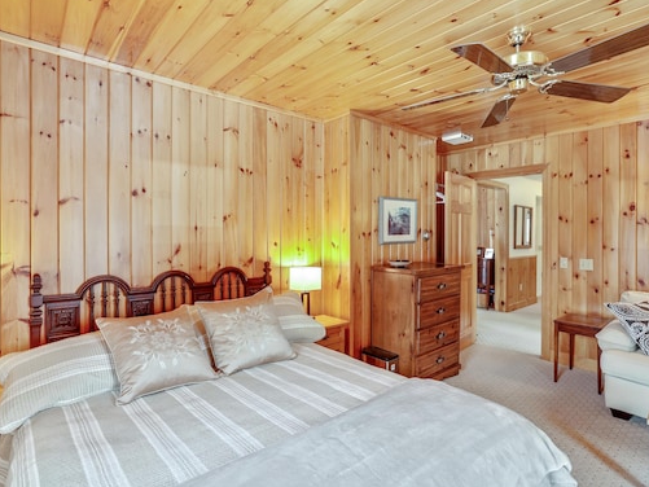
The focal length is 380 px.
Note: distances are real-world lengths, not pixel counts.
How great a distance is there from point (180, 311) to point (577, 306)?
3910 millimetres

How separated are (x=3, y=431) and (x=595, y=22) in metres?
3.33

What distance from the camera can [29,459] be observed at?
51.7 inches

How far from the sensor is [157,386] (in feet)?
6.04

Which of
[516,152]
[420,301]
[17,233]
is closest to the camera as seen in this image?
[17,233]

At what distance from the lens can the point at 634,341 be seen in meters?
2.86

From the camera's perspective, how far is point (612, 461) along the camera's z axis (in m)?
2.32

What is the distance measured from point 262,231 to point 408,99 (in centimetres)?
164

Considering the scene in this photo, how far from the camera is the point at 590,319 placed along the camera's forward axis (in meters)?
3.64

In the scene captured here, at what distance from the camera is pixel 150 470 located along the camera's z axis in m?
1.24

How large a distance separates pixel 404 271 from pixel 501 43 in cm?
183

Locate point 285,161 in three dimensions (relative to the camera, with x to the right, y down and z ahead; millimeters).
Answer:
(-345, -737, 3364)

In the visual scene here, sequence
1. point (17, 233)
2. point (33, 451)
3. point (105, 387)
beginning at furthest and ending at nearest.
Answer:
point (17, 233)
point (105, 387)
point (33, 451)

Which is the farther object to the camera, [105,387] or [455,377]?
[455,377]

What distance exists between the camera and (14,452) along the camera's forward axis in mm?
1426

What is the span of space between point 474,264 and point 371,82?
3.06 m

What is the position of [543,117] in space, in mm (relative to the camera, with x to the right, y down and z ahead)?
(2047, -1181, 3477)

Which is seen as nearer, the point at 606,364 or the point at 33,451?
the point at 33,451

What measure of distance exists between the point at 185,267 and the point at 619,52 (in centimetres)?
280

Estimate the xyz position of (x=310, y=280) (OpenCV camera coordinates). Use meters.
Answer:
(-0.12, 0.31, 3.15)

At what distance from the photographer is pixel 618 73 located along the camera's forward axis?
2.51 m

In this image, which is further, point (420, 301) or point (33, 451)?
point (420, 301)

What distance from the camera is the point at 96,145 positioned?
245cm
